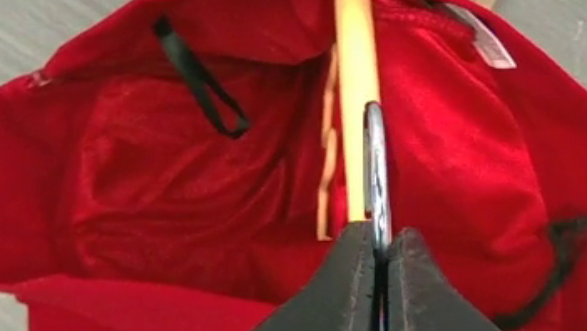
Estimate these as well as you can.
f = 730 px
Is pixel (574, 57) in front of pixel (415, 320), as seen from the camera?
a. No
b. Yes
a
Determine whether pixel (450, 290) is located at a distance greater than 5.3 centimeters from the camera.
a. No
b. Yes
b
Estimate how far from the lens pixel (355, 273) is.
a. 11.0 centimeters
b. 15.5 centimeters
a
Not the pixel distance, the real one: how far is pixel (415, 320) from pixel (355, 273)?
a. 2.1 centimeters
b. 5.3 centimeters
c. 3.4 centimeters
a
